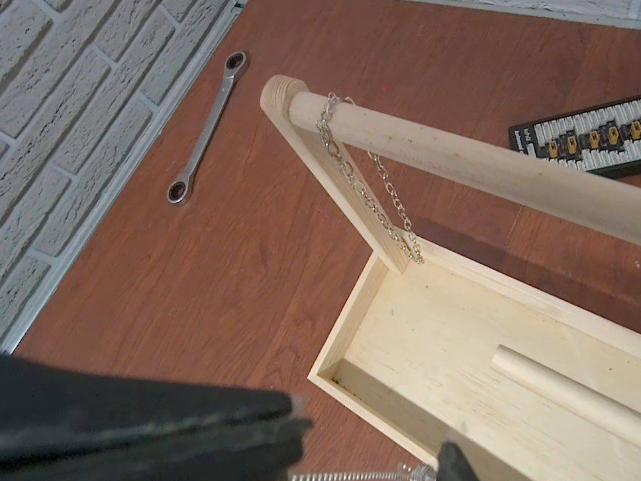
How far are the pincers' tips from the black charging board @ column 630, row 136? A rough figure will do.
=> 16 in.
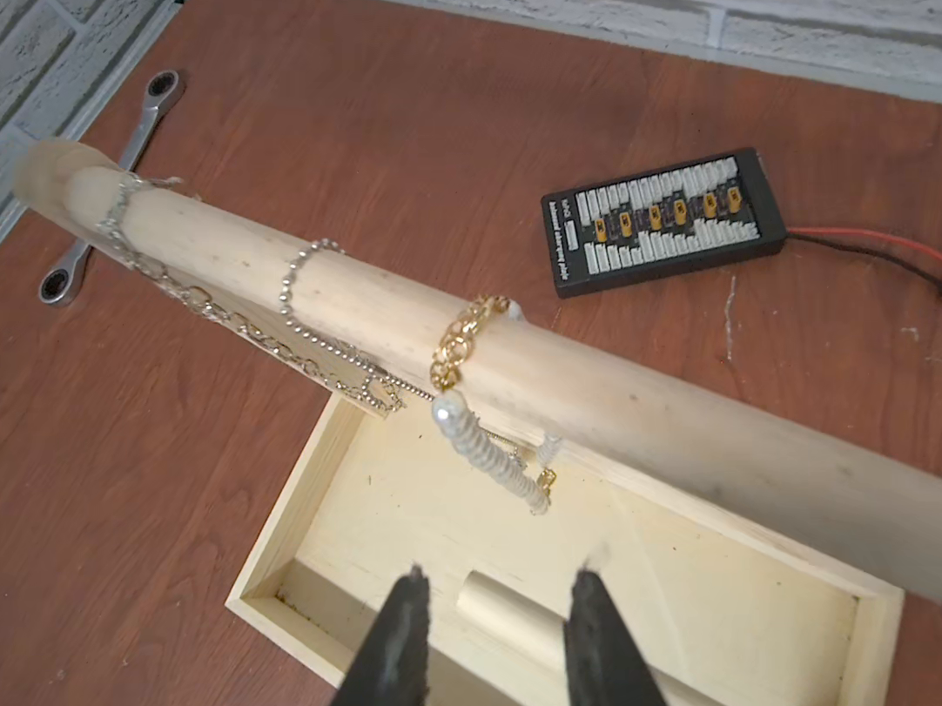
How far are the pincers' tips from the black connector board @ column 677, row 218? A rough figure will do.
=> 12 in.
